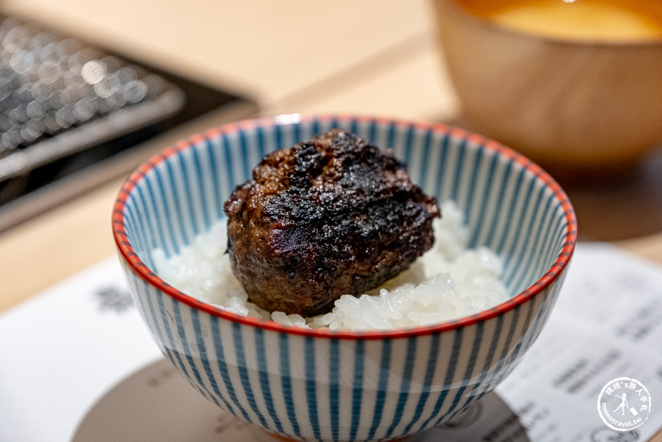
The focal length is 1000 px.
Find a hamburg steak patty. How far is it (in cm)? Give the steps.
Pixel: (326, 222)
Opposite edges: (230, 258), (419, 189)
Apparent size = sqrt((419 - 230)^2 + (258 - 189)^2) = 201 px
True size ≈ 5.2 cm
Depth = focal length * true size / apparent size = 1000 * 5.2 / 201 = 25.9 cm
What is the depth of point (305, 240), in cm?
25.1
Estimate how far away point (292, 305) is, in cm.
25.4
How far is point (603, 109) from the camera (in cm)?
35.6
